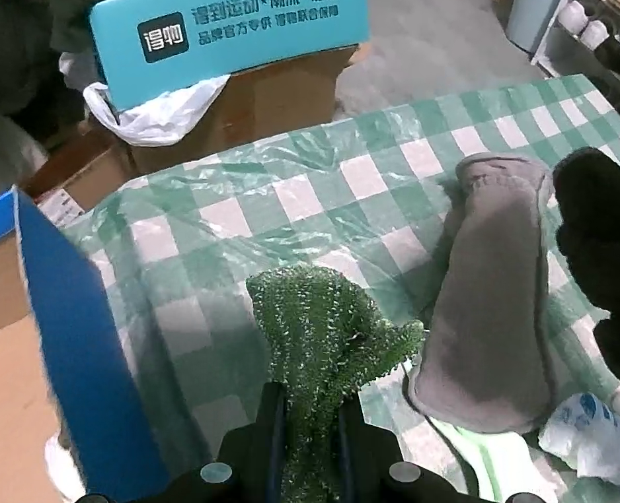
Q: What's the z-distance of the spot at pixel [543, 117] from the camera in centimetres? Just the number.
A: 37.8
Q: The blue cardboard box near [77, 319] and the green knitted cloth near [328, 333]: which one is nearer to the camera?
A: green knitted cloth
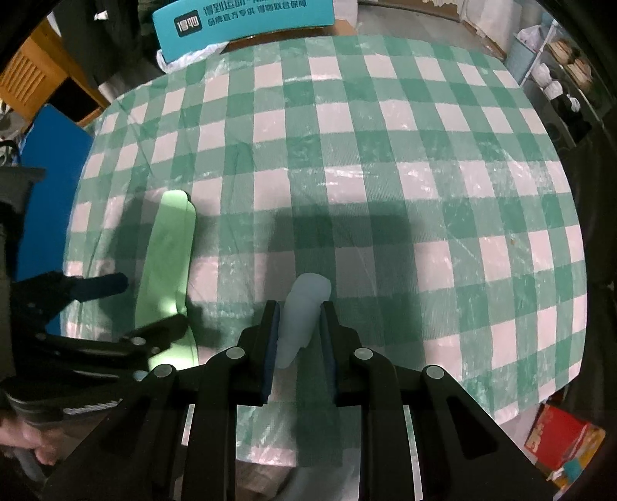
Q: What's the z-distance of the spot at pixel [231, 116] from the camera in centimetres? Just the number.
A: 20.1
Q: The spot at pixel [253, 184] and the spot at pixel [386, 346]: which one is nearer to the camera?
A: spot at pixel [386, 346]
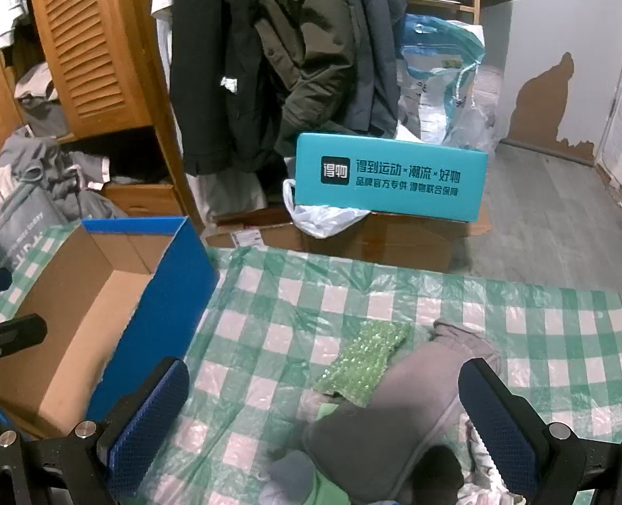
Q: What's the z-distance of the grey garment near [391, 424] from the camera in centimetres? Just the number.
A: 25.7
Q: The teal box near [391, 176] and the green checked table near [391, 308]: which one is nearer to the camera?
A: green checked table
